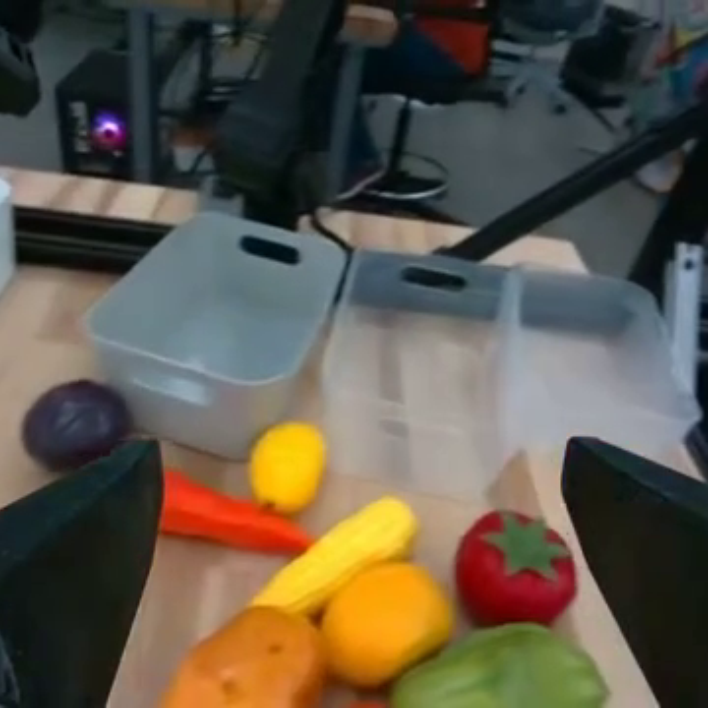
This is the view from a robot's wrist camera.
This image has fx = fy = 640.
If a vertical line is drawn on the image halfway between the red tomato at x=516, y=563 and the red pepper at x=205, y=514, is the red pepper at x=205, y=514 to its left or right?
left
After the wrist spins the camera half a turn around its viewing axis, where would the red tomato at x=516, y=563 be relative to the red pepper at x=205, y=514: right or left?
left
